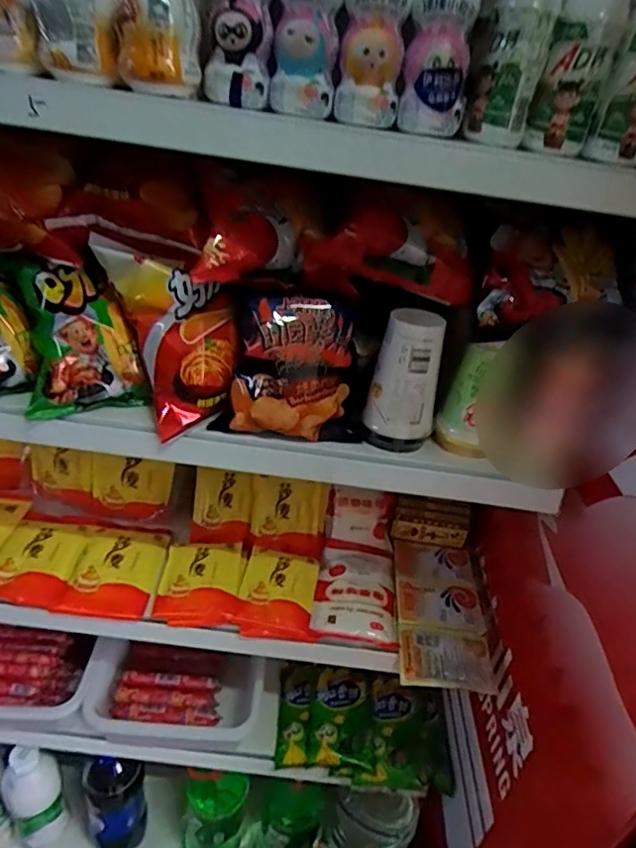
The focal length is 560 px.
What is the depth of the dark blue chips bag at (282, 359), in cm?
56.3
